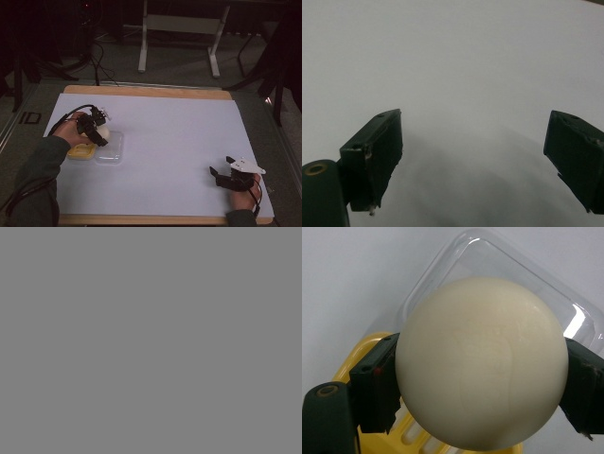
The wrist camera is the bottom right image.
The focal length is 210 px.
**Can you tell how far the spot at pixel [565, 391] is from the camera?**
0.078 metres

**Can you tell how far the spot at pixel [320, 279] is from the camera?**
0.175 metres

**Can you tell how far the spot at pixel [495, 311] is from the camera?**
0.067 metres

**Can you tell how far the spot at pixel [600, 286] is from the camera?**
0.155 metres

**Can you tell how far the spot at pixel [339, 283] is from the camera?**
0.173 metres

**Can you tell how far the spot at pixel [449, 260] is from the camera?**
0.164 metres

